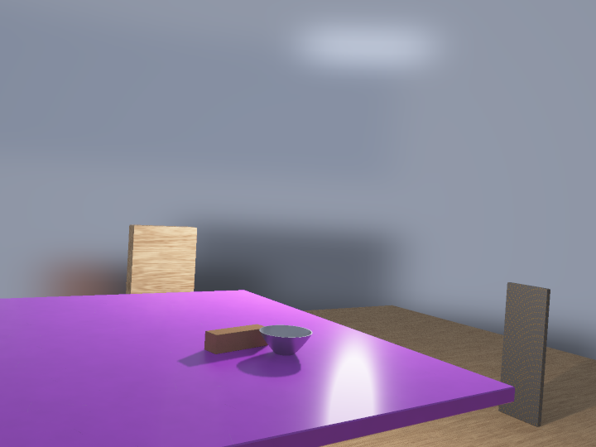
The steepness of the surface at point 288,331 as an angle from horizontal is 57°.
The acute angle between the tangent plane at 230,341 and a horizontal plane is 90°.
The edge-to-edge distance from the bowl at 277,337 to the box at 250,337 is 1.0 cm.
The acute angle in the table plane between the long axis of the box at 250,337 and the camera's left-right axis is 43°.
